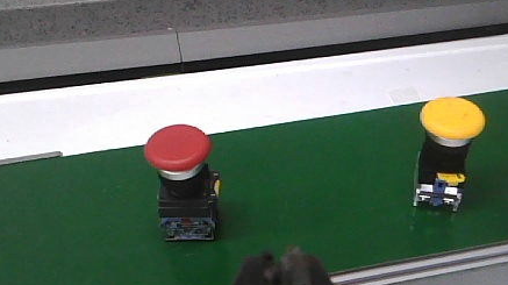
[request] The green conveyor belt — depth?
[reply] Looks like 0.375 meters.
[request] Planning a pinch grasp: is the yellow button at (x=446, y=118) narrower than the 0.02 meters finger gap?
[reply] No
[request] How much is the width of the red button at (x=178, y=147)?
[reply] 0.038 meters, roughly.
